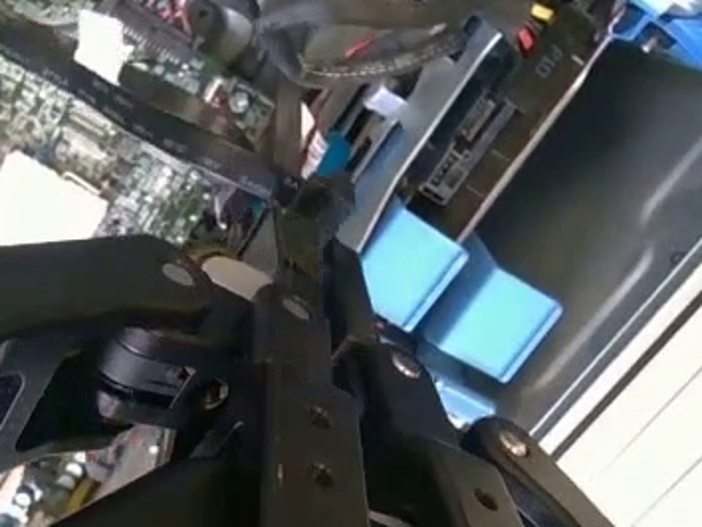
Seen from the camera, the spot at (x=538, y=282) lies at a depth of 25.0 centimetres.
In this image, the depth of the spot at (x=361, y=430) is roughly 11.3 centimetres.
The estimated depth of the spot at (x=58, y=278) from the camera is 9.5 centimetres.
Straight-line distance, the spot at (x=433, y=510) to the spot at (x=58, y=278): 5.3 centimetres.
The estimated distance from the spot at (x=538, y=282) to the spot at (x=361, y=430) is 14.9 centimetres.
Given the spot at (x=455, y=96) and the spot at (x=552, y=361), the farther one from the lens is the spot at (x=552, y=361).
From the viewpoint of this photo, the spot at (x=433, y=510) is 9.1 centimetres away.
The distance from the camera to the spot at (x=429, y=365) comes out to 21.0 centimetres.
